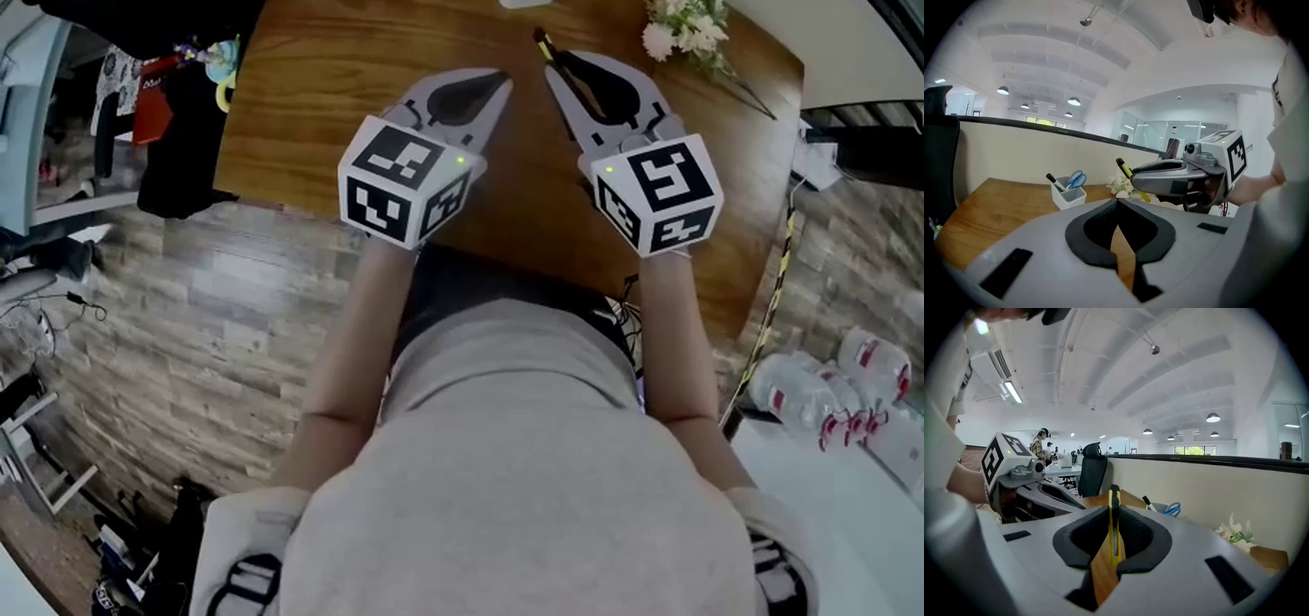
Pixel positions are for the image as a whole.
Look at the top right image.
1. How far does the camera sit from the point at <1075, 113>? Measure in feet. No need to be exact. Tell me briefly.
17ft.
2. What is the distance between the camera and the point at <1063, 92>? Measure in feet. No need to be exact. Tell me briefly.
13ft, roughly.
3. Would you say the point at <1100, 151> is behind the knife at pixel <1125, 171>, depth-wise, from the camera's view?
yes
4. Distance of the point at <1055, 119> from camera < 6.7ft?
no
